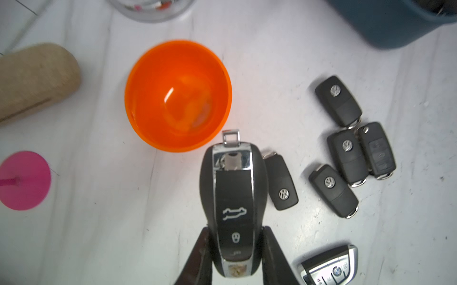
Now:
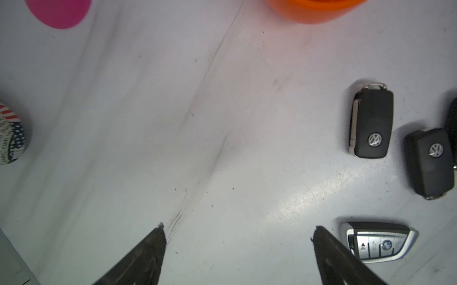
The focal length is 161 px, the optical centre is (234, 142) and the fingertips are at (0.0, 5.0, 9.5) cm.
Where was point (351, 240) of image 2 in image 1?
[307, 280]
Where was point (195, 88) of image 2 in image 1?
[143, 208]
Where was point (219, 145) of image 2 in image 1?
[176, 244]
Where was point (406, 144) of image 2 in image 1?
[312, 183]
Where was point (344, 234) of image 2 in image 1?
[300, 277]
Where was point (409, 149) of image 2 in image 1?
[314, 186]
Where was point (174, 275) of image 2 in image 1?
out of view
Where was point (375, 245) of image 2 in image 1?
[328, 276]
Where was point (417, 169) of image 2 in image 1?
[327, 200]
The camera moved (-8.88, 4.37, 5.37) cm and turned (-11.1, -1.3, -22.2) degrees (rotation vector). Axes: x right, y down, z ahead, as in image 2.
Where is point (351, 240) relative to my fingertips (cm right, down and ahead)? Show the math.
Match in image 1: (307, 280)
Lens distortion: small
Without the rotation = (307, 280) rotated by (11.1, 1.3, 22.2) degrees = (256, 249)
Shift in x = 256 − 351 = -95 px
Pixels from centre = 256 − 234 = 22 px
Depth = (focal length × move right − pixels from centre × move ahead) ÷ shift = (161 × (-8.88) − 22 × 5.37) ÷ (-95) = (-1429.68 − 118.14) ÷ (-95) = -1547.82 ÷ (-95) = 16.3 cm
Right of the camera ≈ 11.9 cm
Down from the camera ≈ 9.3 cm
From the fingertips = (right, down, depth) − fingertips = (11.9, 9.3, 16.3) − (0.0, 5.0, 9.5) = (11.9, 4.3, 6.8) cm
If I closed now, would that point be between the fingertips? no
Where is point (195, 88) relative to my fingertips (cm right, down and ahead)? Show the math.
Match in image 1: (143, 208)
Lens distortion: small
Without the rotation = (143, 208) rotated by (11.1, 1.3, 22.2) degrees = (139, 138)
Shift in x = 139 − 195 = -56 px
Pixels from centre = 139 − 234 = -95 px
Depth = (focal length × move right − pixels from centre × move ahead) ÷ shift = (161 × (-8.88) − (-95) × 5.37) ÷ (-56) = (-1429.68 − (-510.15)) ÷ (-56) = -919.53 ÷ (-56) = 16.4 cm
Right of the camera ≈ -4.0 cm
Down from the camera ≈ -5.2 cm
From the fingertips = (right, down, depth) − fingertips = (-4.0, -5.2, 16.4) − (0.0, 5.0, 9.5) = (-4.0, -10.2, 6.9) cm
If I closed now, would that point be between the fingertips? no
